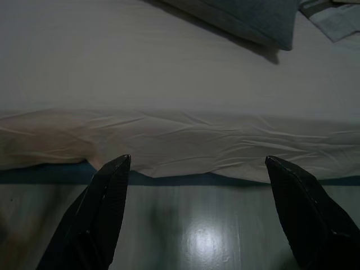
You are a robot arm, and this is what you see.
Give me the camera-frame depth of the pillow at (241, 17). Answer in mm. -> 376mm
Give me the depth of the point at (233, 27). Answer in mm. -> 394mm
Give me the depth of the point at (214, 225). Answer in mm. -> 708mm
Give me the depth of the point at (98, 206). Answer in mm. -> 73mm
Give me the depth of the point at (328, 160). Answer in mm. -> 469mm
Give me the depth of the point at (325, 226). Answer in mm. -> 66mm
